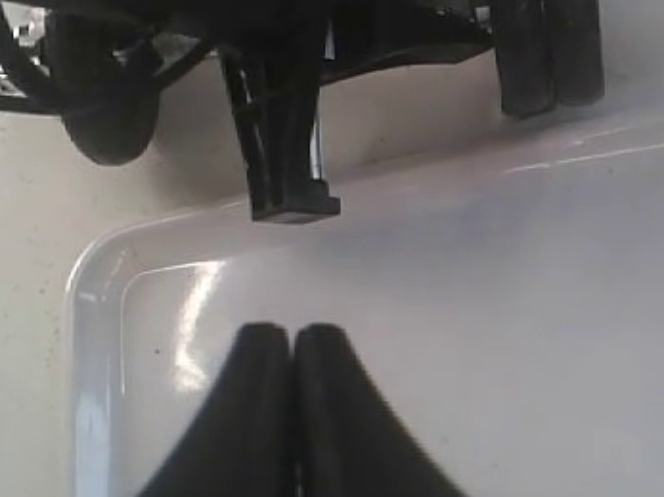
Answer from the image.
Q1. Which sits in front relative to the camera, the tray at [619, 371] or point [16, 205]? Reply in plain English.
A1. Looking at the tray at [619, 371] and point [16, 205], what sits nearer the lens is the tray at [619, 371].

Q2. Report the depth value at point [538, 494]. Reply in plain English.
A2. Looking through the camera, point [538, 494] is about 30.7 centimeters away.

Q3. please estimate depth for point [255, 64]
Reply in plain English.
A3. From the viewpoint of this photo, point [255, 64] is 27.9 centimeters away.

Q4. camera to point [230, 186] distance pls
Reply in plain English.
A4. Point [230, 186] is at a depth of 38.7 centimeters.

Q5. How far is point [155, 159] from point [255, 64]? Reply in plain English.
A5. The Euclidean distance from point [155, 159] to point [255, 64] measures 13.5 centimeters.

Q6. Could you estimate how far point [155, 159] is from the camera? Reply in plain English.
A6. Point [155, 159] is at a depth of 40.2 centimeters.

